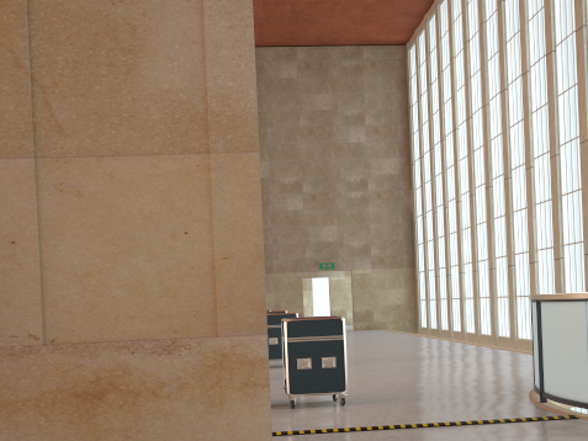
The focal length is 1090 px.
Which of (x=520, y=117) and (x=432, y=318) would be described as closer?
(x=520, y=117)

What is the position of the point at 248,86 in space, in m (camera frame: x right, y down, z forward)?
(-0.50, -1.49, 12.56)

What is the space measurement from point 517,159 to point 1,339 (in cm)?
3269

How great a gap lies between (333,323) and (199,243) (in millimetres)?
6531

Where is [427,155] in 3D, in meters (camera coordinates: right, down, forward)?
(7.58, -3.66, 62.28)

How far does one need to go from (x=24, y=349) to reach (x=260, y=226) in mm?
2945

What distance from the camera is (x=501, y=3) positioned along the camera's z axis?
43.8 m

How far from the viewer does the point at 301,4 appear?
58156 mm

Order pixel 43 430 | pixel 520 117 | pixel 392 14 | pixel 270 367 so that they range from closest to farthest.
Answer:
1. pixel 43 430
2. pixel 270 367
3. pixel 520 117
4. pixel 392 14

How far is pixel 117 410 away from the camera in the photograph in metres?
12.2

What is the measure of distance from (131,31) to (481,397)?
960 cm

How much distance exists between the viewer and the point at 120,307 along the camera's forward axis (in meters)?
12.3

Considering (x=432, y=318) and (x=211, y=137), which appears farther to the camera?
(x=432, y=318)

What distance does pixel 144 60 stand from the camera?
12.6 meters

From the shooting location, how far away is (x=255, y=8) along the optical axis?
58660 millimetres

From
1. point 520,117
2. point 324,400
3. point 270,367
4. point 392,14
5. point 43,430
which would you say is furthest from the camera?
point 392,14

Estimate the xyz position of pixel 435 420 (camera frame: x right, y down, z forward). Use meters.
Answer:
(2.05, 2.90, 15.57)

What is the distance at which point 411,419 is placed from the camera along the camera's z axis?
15.9 m

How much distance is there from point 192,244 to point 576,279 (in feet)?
82.0

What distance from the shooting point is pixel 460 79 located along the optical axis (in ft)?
173

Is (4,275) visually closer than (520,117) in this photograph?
Yes

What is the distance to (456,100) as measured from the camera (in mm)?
53384

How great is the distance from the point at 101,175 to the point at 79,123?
62cm
